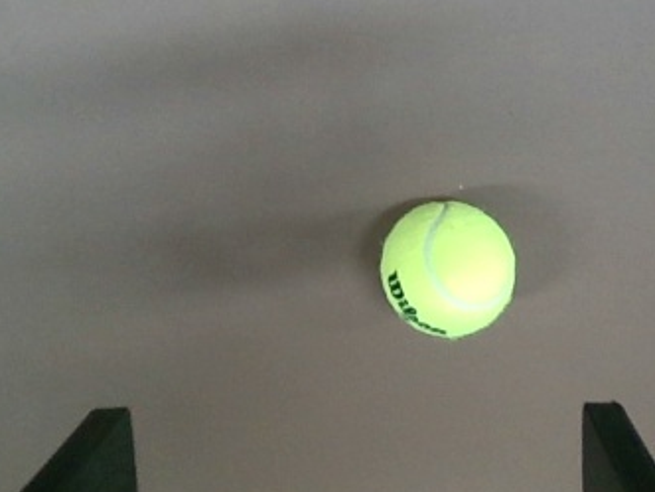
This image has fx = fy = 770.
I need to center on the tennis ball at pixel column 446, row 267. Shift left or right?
Right.
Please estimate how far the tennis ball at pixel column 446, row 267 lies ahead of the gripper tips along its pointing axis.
Around 20 centimetres forward.
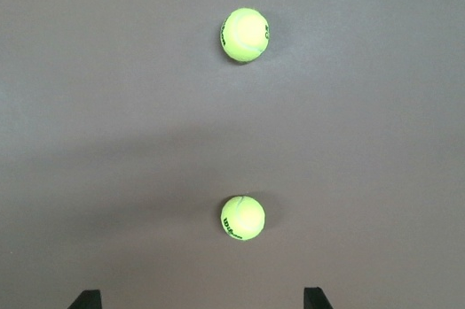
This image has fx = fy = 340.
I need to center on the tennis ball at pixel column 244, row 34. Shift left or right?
Right.
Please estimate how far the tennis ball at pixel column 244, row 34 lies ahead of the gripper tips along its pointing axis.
Around 31 centimetres forward.
